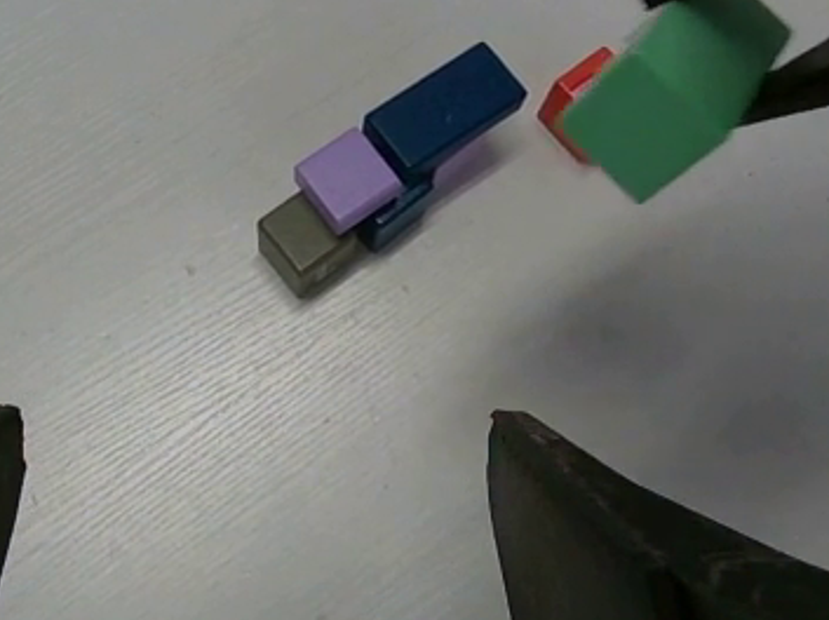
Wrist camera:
> Is the long dark blue block seen at 470,95 positioned to the left or right of the gripper in this frame?
(A) left
(B) right
B
> Do we move right or left to line up with the purple block seen at 344,177?
(A) left
(B) right
B
> How far forward, along the gripper's axis, is the purple block seen at 344,177 from the tips of the jaws?
(A) 12.7 in
(B) 4.2 in
(C) 7.3 in
(D) 2.4 in
C
> How far ahead of the fingertips is the long dark blue block seen at 470,95, measured along the gripper's pointing direction?
(A) 17.3 in
(B) 8.6 in
B
